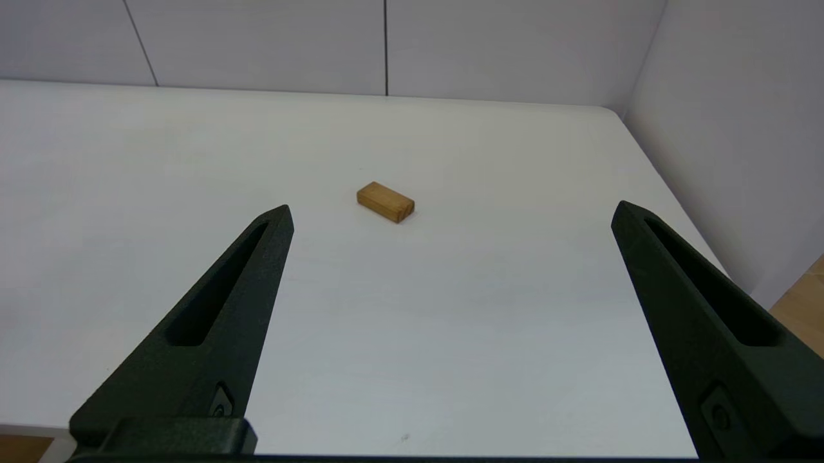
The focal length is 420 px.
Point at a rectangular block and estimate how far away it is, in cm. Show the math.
Location: (378, 198)
Endpoints: (361, 189), (409, 214)
Apparent span = √((409 - 361)² + (214 - 189)²) = 54 px
True span ≈ 5.9 cm
Distance = focal length × true span / apparent span = 420 × 5.9 / 54 = 45.9 cm
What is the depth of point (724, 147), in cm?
43.9
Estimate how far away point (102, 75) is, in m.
0.671
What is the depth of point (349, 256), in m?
0.400
